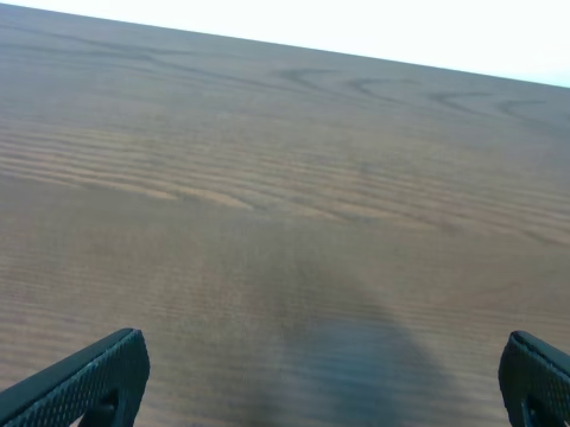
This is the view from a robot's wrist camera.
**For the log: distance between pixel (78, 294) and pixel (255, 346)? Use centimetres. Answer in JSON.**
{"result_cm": 11.8}

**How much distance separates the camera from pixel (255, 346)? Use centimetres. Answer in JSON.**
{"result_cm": 23.8}

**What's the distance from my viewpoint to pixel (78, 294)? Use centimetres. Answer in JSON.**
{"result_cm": 25.7}

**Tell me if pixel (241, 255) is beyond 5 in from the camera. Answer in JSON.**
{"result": true}

